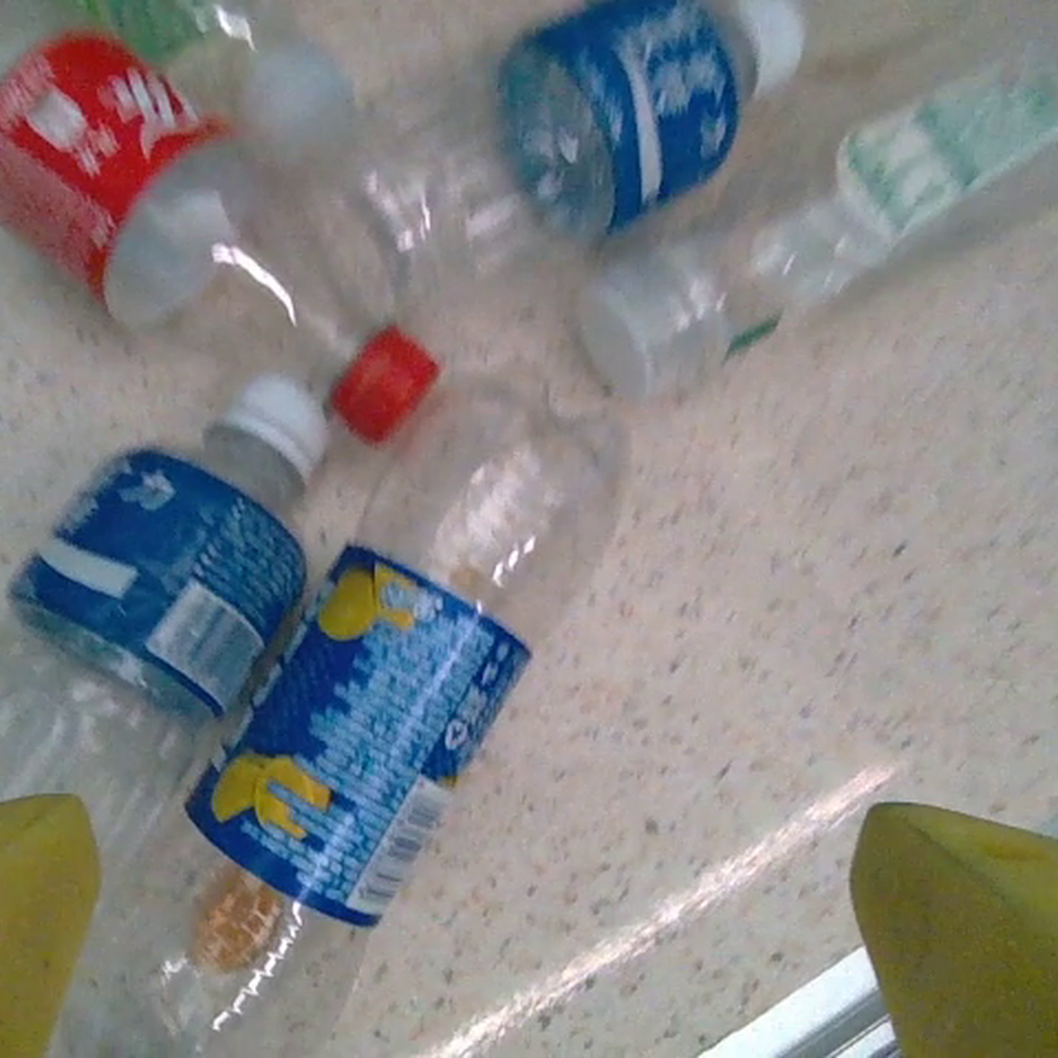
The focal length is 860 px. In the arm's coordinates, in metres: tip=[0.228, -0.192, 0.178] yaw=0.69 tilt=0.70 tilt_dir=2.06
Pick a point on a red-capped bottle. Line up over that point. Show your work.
Red-capped bottle: at (382, 739)
Spot straight below the gripper: (398, 776)
Gap right in the image ~ -0.004 m
Gap up in the image ~ 0.009 m
Image right, in the arm's axes = (cos(yaw), sin(yaw)) = (cos(0.69), sin(0.69)) = (0.771, 0.637)
Image up, in the arm's axes = (-sin(yaw), cos(yaw)) = (-0.637, 0.771)
Move = gap right * image right + gap up * image up = -0.004 * (0.771, 0.637) + 0.009 * (-0.637, 0.771) = (-0.009, 0.004) m
Target = tip + move = (0.228, -0.192) + (-0.009, 0.004) = (0.219, -0.188) m
Distance to move = sqrt((-0.009)**2 + 0.004**2) = 0.010 m
Lined up before the move (within 0.02 m)? 0.010 < 0.02, so yes
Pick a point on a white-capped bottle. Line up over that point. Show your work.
White-capped bottle: at (164, 587)
Spot straight below the gripper: (398, 776)
Gap right in the image ~ -0.054 m
Gap up in the image ~ 0.041 m
Image right, in the arm's axes = (cos(yaw), sin(yaw)) = (cos(0.69), sin(0.69)) = (0.771, 0.637)
Image up, in the arm's axes = (-sin(yaw), cos(yaw)) = (-0.637, 0.771)
Move = gap right * image right + gap up * image up = -0.054 * (0.771, 0.637) + 0.041 * (-0.637, 0.771) = (-0.068, -0.003) m
Target = tip + move = (0.228, -0.192) + (-0.068, -0.003) = (0.160, -0.195) m
Distance to move = sqrt((-0.068)**2 + (-0.003)**2) = 0.068 m
Lined up before the move (within 0.02 m)? 0.068 >= 0.02, so no
